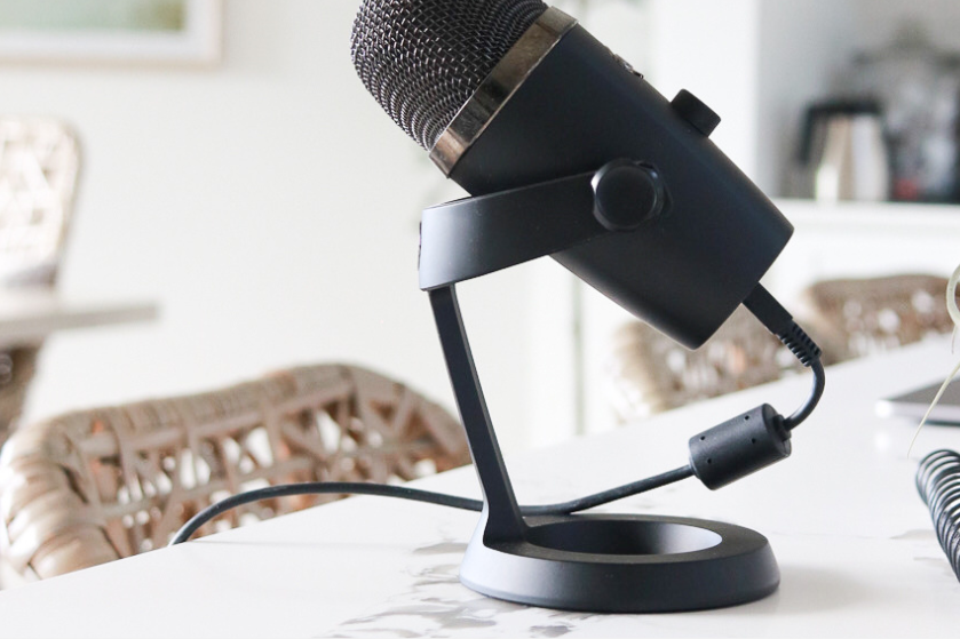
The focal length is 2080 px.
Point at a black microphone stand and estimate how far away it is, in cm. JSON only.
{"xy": [571, 538], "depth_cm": 65.2}
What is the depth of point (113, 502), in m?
0.777
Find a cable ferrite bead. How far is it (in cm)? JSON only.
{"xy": [739, 447], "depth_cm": 65.6}
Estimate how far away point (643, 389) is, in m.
1.071
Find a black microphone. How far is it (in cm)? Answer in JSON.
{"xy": [563, 126], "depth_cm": 61.1}
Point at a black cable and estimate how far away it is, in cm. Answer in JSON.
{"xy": [582, 503], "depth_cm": 68.1}
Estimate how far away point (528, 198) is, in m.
0.613
